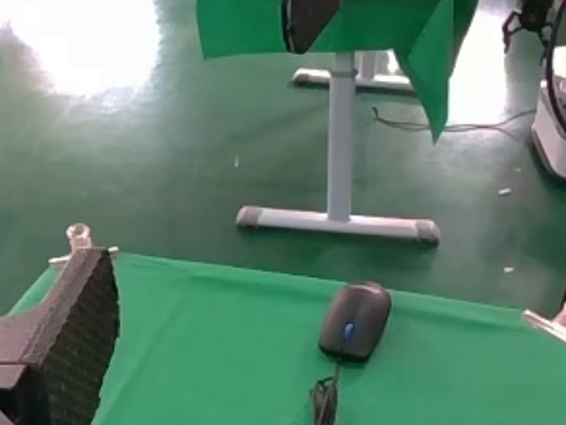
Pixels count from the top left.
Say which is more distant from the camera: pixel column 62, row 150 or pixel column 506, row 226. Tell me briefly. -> Looks like pixel column 62, row 150.
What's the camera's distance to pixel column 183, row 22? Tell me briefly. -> Roughly 3.91 metres.
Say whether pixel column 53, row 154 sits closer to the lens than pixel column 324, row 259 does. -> No.
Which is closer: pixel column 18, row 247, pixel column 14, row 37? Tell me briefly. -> Looks like pixel column 18, row 247.
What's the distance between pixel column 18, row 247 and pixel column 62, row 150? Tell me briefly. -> 0.57 metres
